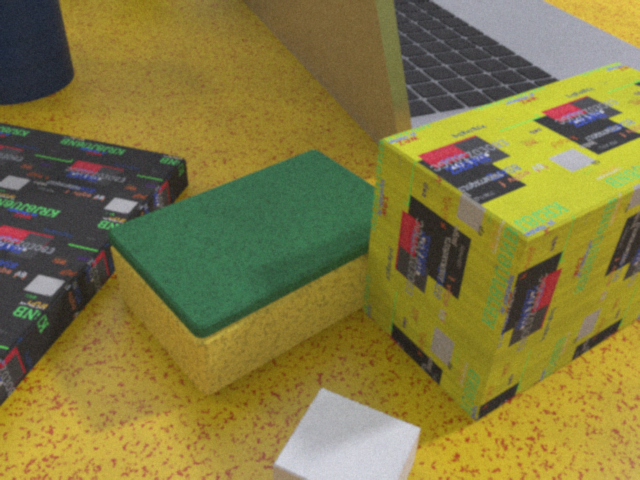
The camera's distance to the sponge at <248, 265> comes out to 224mm.
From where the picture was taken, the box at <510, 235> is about 174mm away.
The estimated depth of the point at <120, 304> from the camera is 256mm.
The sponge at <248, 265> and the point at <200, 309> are 26mm apart.
